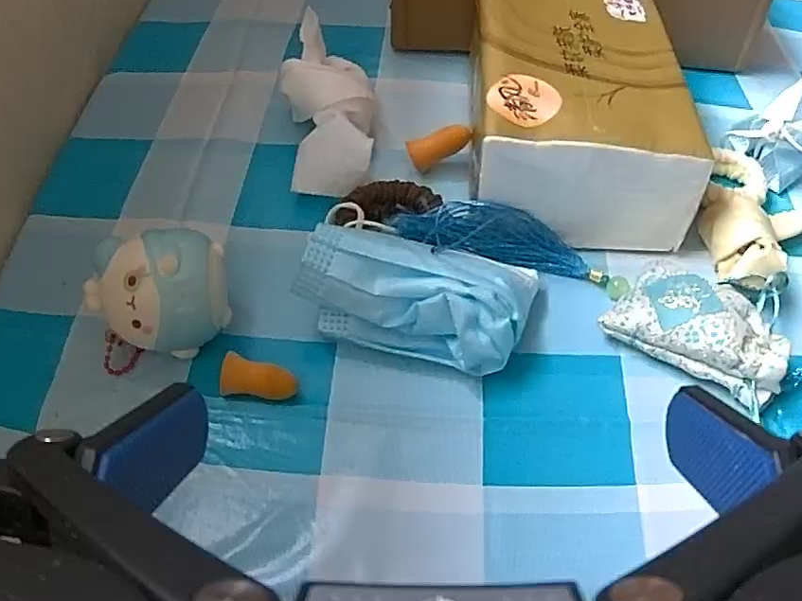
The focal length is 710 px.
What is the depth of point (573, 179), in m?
0.28
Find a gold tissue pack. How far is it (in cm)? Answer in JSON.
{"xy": [582, 118], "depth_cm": 27.1}
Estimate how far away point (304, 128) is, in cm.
35.2
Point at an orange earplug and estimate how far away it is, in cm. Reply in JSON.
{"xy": [437, 146], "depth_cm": 32.5}
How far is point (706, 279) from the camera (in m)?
0.30
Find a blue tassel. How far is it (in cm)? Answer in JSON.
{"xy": [493, 234], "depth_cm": 28.9}
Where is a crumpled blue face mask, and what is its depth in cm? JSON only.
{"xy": [422, 299], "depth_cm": 24.8}
